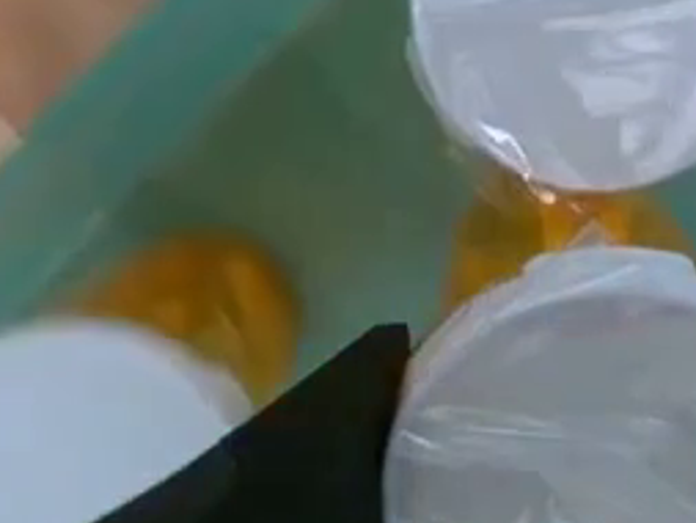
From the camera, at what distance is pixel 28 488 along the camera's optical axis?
0.402 ft

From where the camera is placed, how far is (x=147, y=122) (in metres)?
0.177

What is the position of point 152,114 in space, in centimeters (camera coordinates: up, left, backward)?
(2.8, 3.5, -17.7)

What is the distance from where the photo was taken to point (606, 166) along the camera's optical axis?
0.091m

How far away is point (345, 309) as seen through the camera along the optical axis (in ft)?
0.604

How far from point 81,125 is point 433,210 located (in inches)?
2.67

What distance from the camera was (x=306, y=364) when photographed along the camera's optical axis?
0.188m

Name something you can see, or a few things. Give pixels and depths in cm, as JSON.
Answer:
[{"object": "held bottle", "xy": [612, 485], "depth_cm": 8.0}]

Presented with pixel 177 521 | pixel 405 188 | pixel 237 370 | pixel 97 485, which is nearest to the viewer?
pixel 177 521

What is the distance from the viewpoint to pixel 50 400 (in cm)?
11.9

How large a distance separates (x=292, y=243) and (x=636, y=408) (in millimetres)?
111

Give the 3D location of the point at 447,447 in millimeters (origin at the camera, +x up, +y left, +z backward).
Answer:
(-17, -9, -81)

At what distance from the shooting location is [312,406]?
0.083m

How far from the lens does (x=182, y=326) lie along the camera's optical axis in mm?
157

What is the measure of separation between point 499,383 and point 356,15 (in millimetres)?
107

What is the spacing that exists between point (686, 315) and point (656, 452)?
1.3 centimetres

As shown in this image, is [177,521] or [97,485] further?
[97,485]

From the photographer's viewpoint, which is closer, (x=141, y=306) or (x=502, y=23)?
(x=502, y=23)
